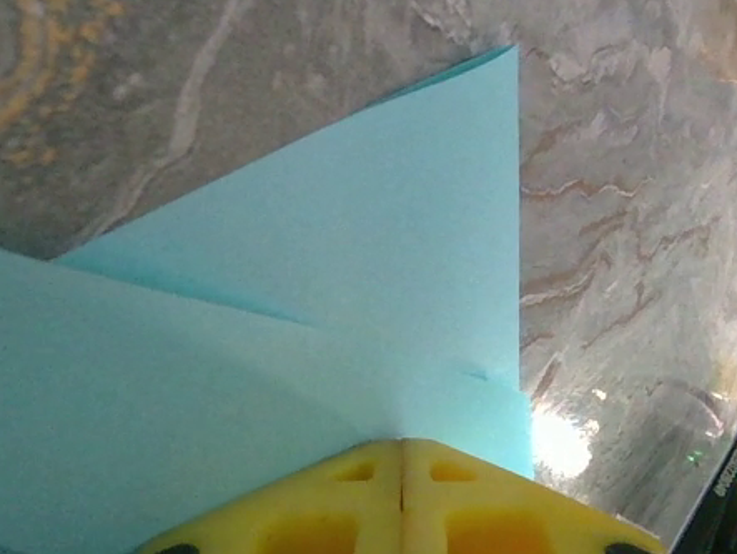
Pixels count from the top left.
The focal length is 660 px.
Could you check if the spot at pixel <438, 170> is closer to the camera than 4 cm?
no
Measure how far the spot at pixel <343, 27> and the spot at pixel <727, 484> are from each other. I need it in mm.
394 mm
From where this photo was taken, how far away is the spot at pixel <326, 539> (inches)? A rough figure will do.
3 in
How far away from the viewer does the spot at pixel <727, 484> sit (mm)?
369 mm
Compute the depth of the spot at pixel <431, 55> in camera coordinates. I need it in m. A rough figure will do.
0.08 m
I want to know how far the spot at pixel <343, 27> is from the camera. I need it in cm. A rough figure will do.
6 cm
